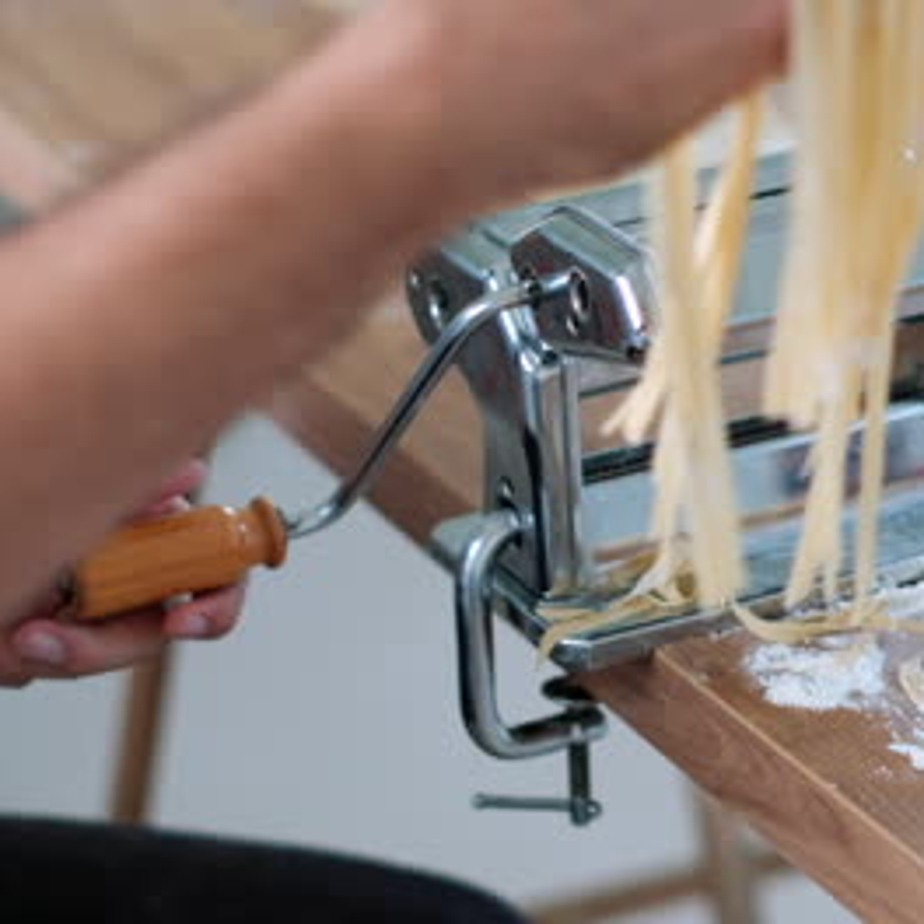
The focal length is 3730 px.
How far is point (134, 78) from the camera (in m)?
1.514
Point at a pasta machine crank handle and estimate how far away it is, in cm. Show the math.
Pixel: (260, 523)
Edge pixels: (75, 617), (572, 285)
Apparent size = √((572 − 75)² + (617 − 285)²) = 598 px
Real size ≈ 16.5 cm
Distance = focal length × real size ÷ apparent size = 3730 × 16.5 ÷ 598 = 102.9 cm
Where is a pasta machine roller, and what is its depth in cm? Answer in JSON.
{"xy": [596, 488], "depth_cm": 107.7}
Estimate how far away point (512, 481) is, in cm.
107.7
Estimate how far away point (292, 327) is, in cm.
78.9
